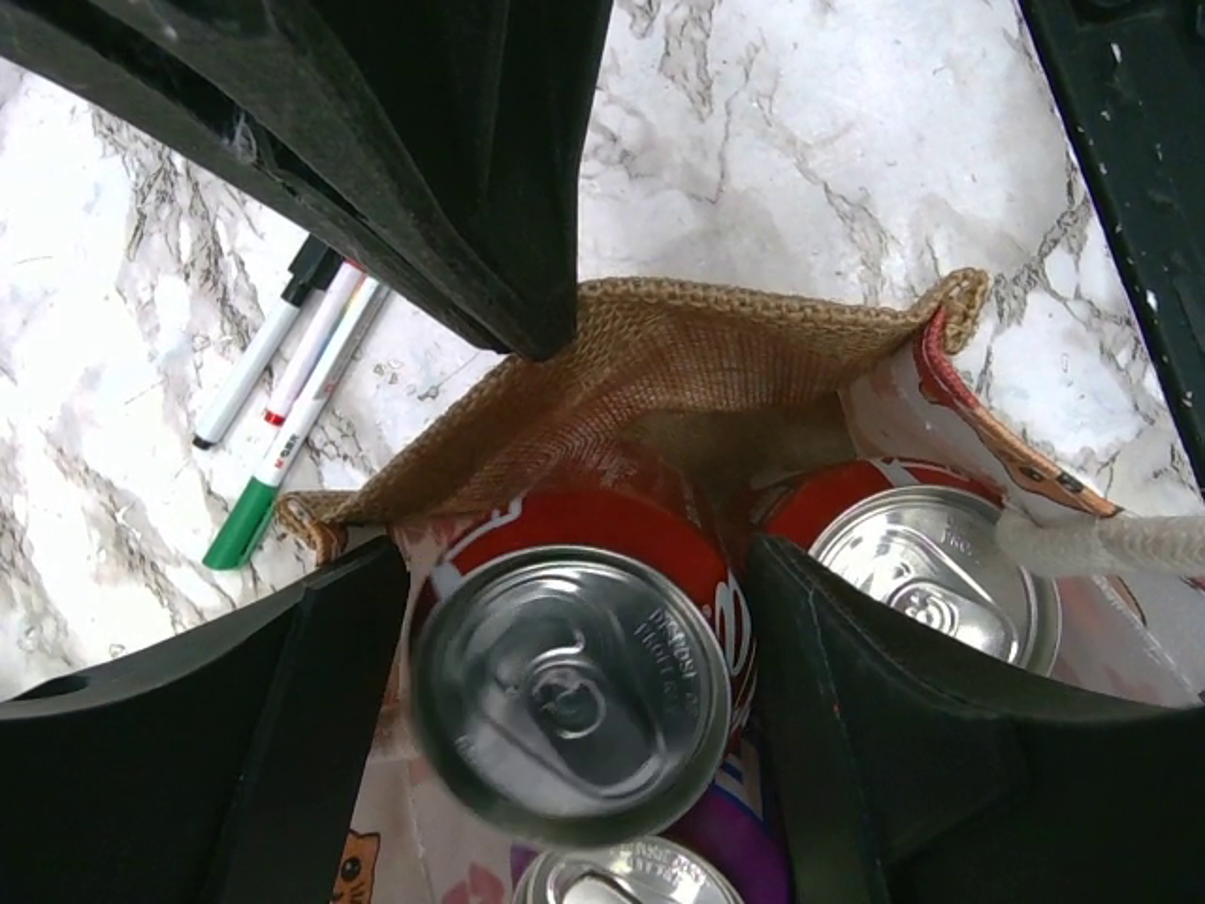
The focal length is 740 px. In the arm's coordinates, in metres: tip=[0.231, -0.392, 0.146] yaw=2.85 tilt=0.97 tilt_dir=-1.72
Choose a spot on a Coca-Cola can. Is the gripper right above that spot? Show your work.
Coca-Cola can: at (584, 650)
Going straight down, the gripper lands at: (573, 553)
Gap right in the image ~ 0.009 m
Gap up in the image ~ -0.013 m
Image right, in the arm's axes = (cos(yaw), sin(yaw)) = (cos(2.85), sin(2.85)) = (-0.958, 0.287)
Image up, in the arm's axes = (-sin(yaw), cos(yaw)) = (-0.287, -0.958)
Move = gap right * image right + gap up * image up = 0.009 * (-0.958, 0.287) + (-0.013) * (-0.287, -0.958) = (-0.005, 0.015) m
Target = tip + move = (0.231, -0.392) + (-0.005, 0.015) = (0.226, -0.377) m
Distance to move = sqrt((-0.005)**2 + 0.015**2) = 0.016 m
Lined up (within 0.02 m)? 0.016 < 0.02, so yes
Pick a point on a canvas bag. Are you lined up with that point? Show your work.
Canvas bag: at (646, 385)
Going straight down, the gripper lands at: (573, 553)
Gap right in the image ~ 0.013 m
Gap up in the image ~ 0.036 m
Image right, in the arm's axes = (cos(yaw), sin(yaw)) = (cos(2.85), sin(2.85)) = (-0.958, 0.287)
Image up, in the arm's axes = (-sin(yaw), cos(yaw)) = (-0.287, -0.958)
Move = gap right * image right + gap up * image up = 0.013 * (-0.958, 0.287) + 0.036 * (-0.287, -0.958) = (-0.023, -0.031) m
Target = tip + move = (0.231, -0.392) + (-0.023, -0.031) = (0.208, -0.423) m
Distance to move = sqrt((-0.023)**2 + (-0.031)**2) = 0.039 m
Lined up (within 0.02 m)? 0.039 >= 0.02, so no
